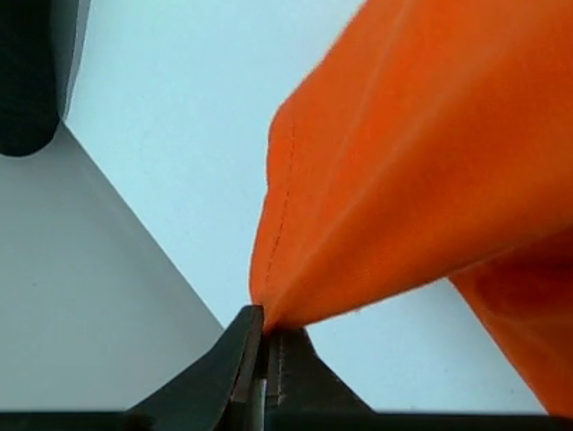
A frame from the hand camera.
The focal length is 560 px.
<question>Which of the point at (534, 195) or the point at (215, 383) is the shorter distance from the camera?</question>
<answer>point at (215, 383)</answer>
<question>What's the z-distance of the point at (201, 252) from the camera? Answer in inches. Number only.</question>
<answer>12.6</answer>
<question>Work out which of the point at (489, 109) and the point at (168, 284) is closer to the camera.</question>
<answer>point at (489, 109)</answer>
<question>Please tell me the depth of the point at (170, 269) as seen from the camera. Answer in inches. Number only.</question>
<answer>15.0</answer>
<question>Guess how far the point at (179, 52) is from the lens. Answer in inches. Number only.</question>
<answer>9.4</answer>
